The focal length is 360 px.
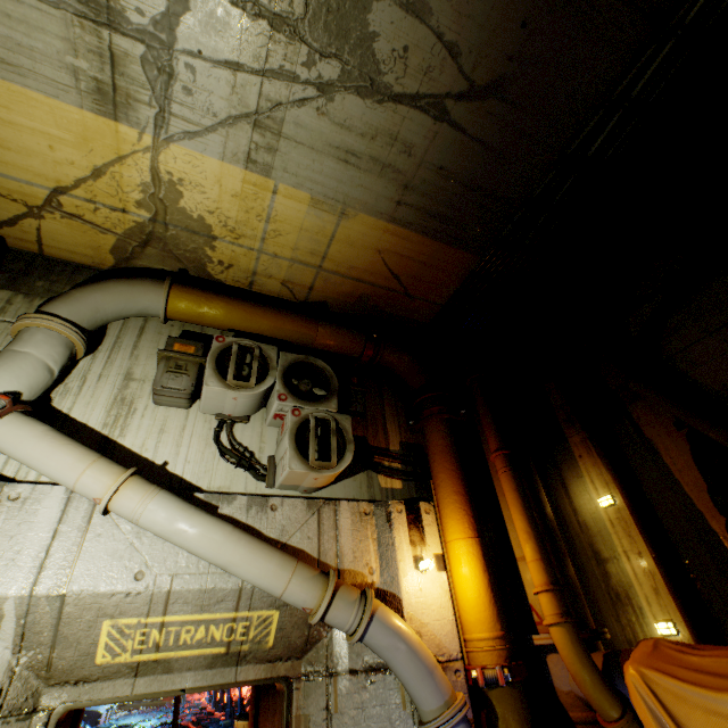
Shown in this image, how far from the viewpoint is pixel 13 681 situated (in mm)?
2801

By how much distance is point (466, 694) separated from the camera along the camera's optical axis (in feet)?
11.6

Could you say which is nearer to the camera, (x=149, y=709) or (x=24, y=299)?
(x=24, y=299)

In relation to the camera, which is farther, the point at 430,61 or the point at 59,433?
the point at 430,61

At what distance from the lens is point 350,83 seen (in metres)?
3.66

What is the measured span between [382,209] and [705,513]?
199 inches

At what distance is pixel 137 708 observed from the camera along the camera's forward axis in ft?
84.3

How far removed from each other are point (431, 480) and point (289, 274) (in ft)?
12.2

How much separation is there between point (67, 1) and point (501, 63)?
3898mm

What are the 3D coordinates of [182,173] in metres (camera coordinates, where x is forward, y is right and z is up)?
(4.21, -2.10, 2.20)

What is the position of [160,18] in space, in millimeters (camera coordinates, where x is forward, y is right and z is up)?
(3184, -1776, 3019)

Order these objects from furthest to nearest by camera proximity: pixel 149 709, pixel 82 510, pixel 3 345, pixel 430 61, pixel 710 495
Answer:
pixel 149 709
pixel 3 345
pixel 710 495
pixel 430 61
pixel 82 510

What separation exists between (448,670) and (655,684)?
171cm

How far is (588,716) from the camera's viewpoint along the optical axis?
11.4 ft

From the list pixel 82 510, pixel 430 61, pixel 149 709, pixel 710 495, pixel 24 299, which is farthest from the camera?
pixel 149 709

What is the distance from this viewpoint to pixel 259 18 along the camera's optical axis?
10.6ft

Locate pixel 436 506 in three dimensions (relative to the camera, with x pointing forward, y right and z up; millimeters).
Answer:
(5148, 1022, -2019)

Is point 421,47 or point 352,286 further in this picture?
point 352,286

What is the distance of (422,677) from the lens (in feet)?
10.5

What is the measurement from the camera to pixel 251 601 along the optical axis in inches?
137

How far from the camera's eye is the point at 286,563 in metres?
3.37

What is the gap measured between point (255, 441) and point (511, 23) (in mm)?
5142

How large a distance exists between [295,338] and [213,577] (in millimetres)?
3045
